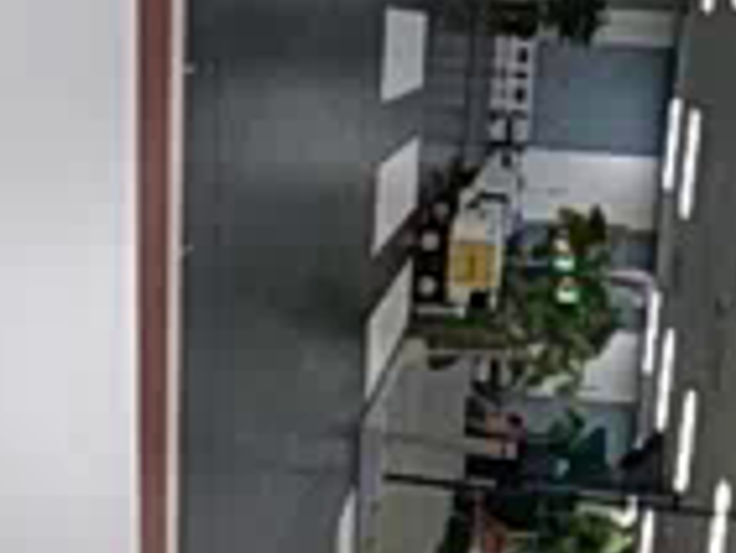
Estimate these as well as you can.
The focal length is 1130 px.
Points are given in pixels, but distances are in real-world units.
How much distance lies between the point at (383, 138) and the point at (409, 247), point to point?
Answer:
around 1.76 metres
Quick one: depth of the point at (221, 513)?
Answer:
around 3.95 metres
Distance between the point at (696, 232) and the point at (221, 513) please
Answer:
around 7.77 metres
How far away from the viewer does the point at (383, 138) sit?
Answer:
around 6.99 metres
